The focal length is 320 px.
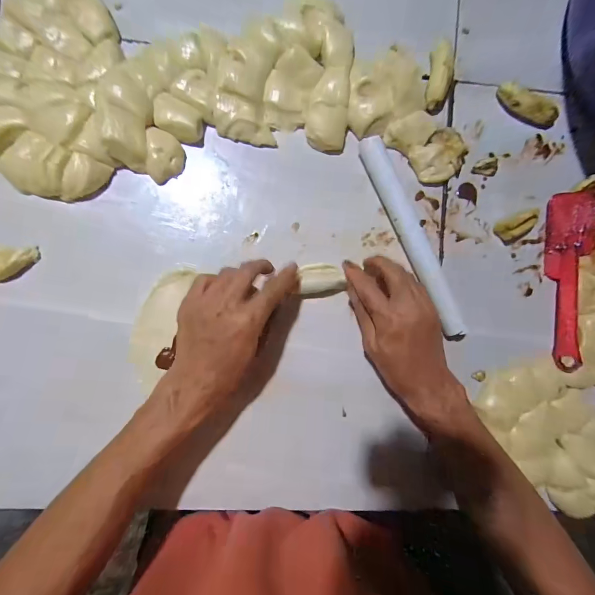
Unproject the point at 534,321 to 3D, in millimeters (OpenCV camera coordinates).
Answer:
(277, 28, 378)

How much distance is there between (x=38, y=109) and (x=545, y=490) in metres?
0.693

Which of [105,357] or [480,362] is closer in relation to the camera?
[105,357]

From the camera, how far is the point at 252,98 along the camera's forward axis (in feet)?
1.120

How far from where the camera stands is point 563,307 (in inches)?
14.71

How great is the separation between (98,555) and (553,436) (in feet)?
1.532

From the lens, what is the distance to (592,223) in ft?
1.193

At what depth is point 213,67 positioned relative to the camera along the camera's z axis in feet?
1.104

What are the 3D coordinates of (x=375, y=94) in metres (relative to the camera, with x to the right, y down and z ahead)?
(0.083, -0.218, 0.347)

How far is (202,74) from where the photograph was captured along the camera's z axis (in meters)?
0.337

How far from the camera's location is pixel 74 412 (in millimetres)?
325

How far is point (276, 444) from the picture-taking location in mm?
438

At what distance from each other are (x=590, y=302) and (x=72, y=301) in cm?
57.0

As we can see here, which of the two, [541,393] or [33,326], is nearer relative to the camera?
[33,326]

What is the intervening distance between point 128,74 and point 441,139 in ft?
1.108

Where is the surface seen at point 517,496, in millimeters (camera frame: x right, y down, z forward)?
(196, 176, 287)

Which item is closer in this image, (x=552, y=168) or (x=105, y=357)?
(x=105, y=357)

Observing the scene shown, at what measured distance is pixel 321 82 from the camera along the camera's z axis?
1.136ft

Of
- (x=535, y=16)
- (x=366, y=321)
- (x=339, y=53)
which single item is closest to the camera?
(x=366, y=321)

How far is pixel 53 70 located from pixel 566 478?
0.710 m

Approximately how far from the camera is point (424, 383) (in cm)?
29.8

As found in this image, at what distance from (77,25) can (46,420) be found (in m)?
0.395

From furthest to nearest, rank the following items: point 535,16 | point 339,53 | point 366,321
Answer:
point 535,16
point 339,53
point 366,321
